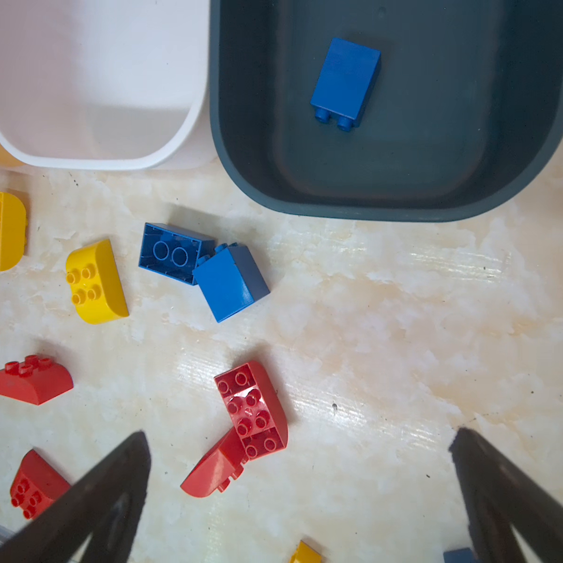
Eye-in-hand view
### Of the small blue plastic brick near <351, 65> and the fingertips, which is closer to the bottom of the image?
The fingertips

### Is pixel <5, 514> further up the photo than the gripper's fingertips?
No

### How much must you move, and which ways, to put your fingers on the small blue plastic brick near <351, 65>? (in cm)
Right by 3.3 cm / up by 10.5 cm / forward by 15.9 cm

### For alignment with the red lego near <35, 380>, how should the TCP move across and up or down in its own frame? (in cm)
Left by 22.4 cm / down by 11.3 cm

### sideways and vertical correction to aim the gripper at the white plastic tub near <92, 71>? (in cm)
Left by 16.4 cm / up by 10.6 cm

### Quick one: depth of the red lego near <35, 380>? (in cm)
26.8 cm

